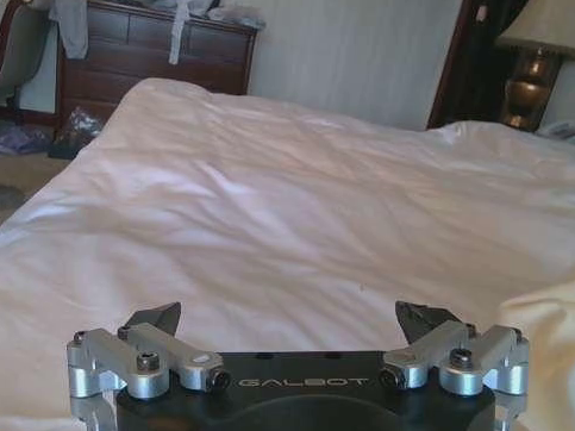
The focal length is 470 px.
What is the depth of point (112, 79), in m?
2.846
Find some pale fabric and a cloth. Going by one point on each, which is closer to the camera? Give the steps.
Pale fabric: pixel (287, 220), depth ≈ 54.2 cm
Cloth: pixel (69, 6), depth ≈ 263.4 cm
Comparison: 54.2 < 263.4
Closer to the camera: pale fabric
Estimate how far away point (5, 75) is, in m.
2.602
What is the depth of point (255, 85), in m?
3.481
